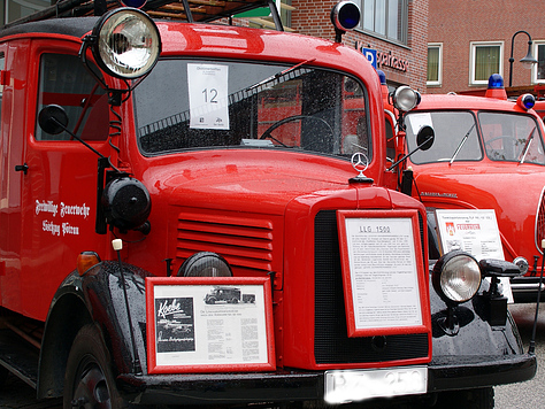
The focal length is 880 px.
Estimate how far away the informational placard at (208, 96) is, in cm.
464.8
